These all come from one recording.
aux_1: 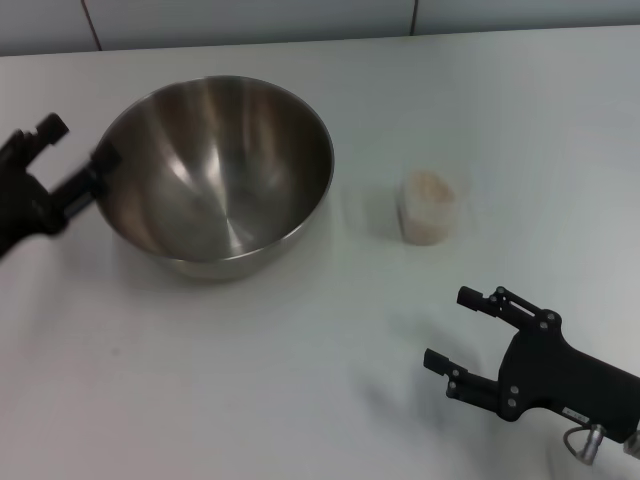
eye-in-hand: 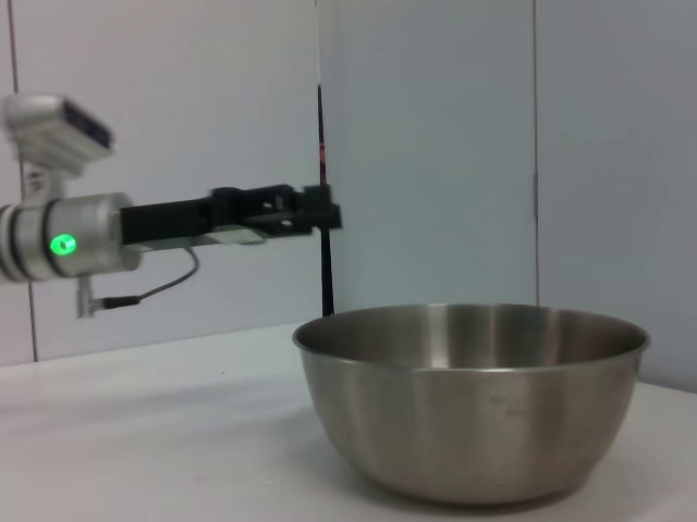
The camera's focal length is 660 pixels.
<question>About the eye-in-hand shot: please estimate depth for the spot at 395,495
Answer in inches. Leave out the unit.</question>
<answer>15.6</answer>
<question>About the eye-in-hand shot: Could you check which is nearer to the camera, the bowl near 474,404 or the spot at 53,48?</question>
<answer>bowl near 474,404</answer>
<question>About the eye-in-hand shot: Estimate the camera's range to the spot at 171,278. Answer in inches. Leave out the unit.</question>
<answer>34.6</answer>
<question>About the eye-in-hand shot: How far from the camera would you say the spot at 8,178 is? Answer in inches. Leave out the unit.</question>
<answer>29.7</answer>
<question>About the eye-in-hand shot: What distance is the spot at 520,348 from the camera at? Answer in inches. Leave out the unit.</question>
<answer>19.4</answer>
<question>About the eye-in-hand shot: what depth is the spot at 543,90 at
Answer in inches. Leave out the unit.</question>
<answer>26.8</answer>
